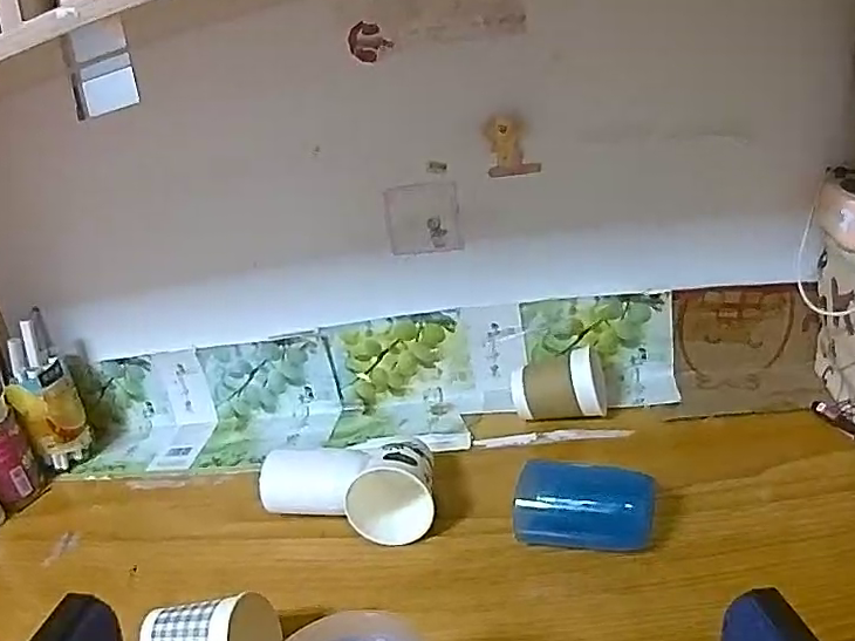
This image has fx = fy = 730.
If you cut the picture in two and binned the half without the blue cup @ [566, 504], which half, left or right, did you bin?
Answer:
left
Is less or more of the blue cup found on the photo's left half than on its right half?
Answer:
less
